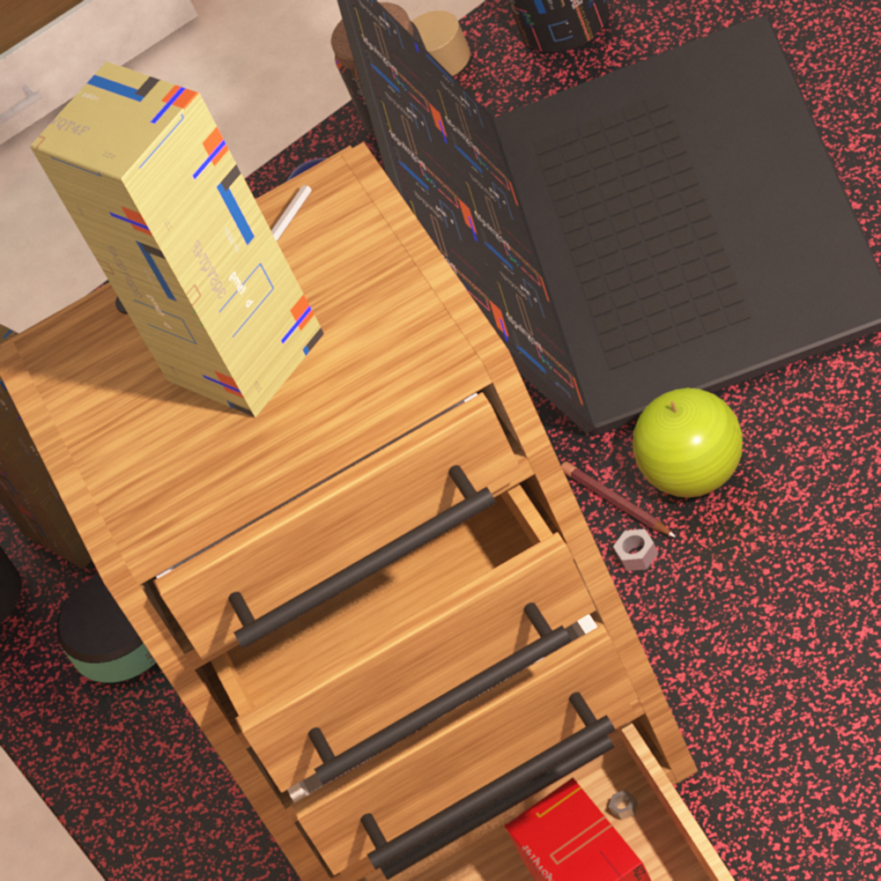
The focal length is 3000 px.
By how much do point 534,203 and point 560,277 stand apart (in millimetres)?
87

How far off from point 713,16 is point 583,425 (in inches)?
17.30

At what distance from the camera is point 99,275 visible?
3782 millimetres

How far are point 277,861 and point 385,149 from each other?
1.676 ft

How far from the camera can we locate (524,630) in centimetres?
174.8

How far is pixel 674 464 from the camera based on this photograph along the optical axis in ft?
6.900

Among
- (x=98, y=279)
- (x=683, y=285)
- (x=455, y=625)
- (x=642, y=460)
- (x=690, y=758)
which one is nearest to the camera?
(x=455, y=625)

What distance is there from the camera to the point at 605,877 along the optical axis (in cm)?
187.8

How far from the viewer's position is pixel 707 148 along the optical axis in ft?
7.703

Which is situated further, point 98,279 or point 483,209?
point 98,279

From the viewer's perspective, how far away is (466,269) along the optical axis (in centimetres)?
214.6

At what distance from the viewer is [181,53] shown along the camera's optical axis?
4.005 metres

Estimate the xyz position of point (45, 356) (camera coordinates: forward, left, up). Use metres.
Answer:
(1.793, 0.236, 0.050)

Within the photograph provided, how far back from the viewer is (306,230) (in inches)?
70.52

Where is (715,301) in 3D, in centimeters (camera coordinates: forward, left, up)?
(224.4, -20.6, 10.4)

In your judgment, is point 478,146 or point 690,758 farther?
point 478,146

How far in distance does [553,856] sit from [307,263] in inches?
16.42
